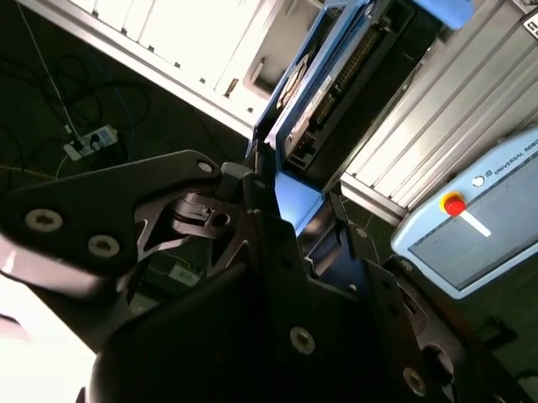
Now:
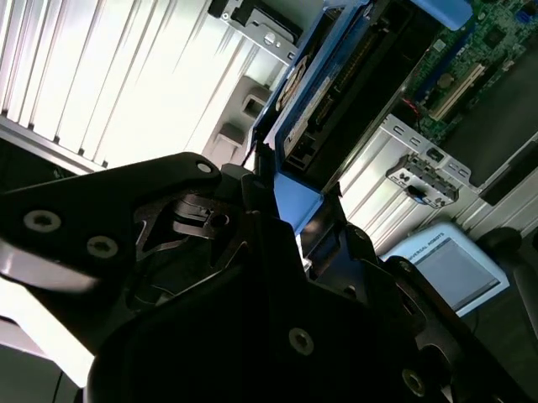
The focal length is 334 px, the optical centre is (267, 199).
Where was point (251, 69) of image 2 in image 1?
out of view
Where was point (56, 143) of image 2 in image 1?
[95, 16]
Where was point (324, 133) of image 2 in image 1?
moved
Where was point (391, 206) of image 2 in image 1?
[481, 106]
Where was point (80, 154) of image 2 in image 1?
[123, 32]
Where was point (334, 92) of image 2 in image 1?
moved
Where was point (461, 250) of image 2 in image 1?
out of view
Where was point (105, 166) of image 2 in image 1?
[152, 50]
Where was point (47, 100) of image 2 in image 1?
out of view
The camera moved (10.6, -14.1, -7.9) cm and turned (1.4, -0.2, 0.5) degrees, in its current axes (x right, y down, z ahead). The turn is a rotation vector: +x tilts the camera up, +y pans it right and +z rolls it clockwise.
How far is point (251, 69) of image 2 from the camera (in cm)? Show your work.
Same point in image 1: out of view, so can't triangulate
Depth by eye ≈ 46.6 cm
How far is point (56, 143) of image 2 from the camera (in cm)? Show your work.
Same point in image 1: (95, 16)
Lens distortion: small
With the camera's turn undone = (95, 16) rotated by (-1.4, 0.2, -0.5) degrees = (97, 28)
Shift in y = 28 - 143 = -115 px
Pixels from centre = 28 - 199 = -171 px
Depth = (focal length × move down - pixels from centre × move ahead) / shift = (334 × (-14.1) - (-171) × (-7.9)) / (-115) = (-4709.4 - 1350.9) / (-115) = -6060.3 / (-115) = 52.7 cm
